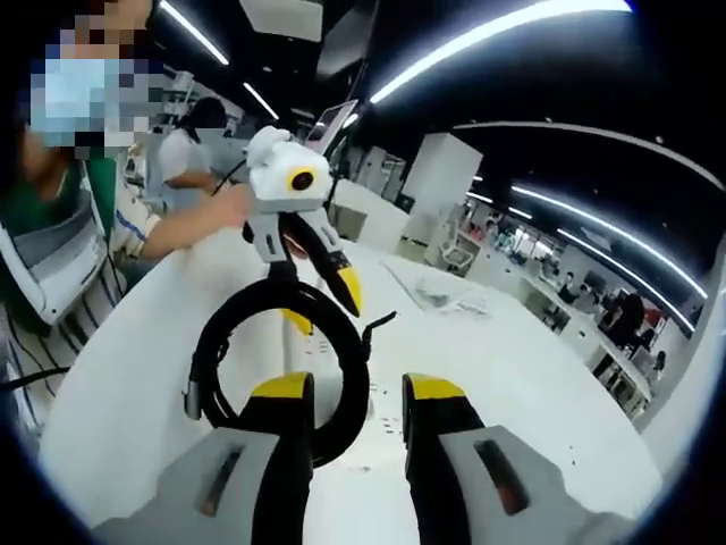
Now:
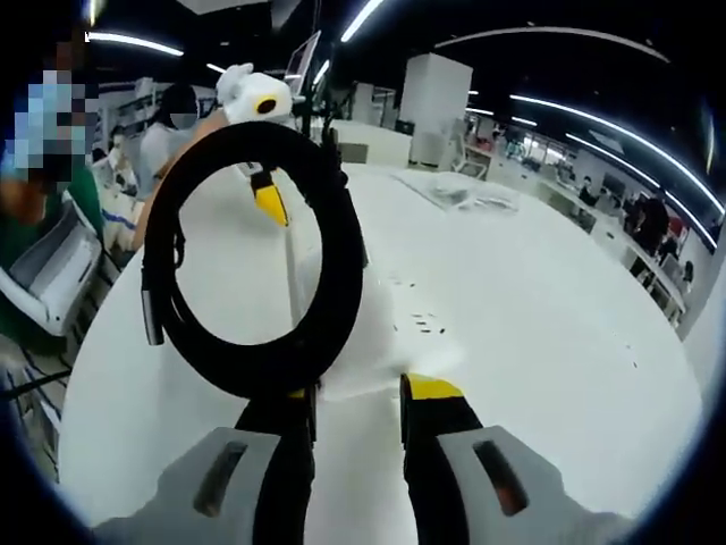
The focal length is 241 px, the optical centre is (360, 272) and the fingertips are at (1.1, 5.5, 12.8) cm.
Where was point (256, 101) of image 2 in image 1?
[291, 173]
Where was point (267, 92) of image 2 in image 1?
[303, 164]
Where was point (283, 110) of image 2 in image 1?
[318, 192]
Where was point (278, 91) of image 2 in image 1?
[316, 165]
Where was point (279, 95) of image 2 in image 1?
[317, 171]
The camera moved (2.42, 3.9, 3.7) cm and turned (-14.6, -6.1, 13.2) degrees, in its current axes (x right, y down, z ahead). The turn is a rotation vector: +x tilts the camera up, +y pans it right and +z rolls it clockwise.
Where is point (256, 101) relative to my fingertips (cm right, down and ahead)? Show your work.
Same point in image 1: (291, 173)
Lens distortion: too large to triangulate
Depth by eye ≈ 18.4 cm
Right of the camera ≈ -10.7 cm
Down from the camera ≈ -17.5 cm
Offset = (right, down, depth) - fingertips = (-10.7, -17.5, 18.4) - (1.1, 5.5, 12.8) = (-11.8, -23.0, 5.6) cm
Between the fingers? no
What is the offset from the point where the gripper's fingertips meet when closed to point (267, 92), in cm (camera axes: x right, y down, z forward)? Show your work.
Same point in image 1: (303, 164)
Lens distortion: too large to triangulate
Depth by eye ≈ 18.3 cm
Right of the camera ≈ -9.7 cm
Down from the camera ≈ -18.6 cm
Offset = (right, down, depth) - fingertips = (-9.7, -18.6, 18.3) - (1.1, 5.5, 12.8) = (-10.8, -24.1, 5.5) cm
Between the fingers? no
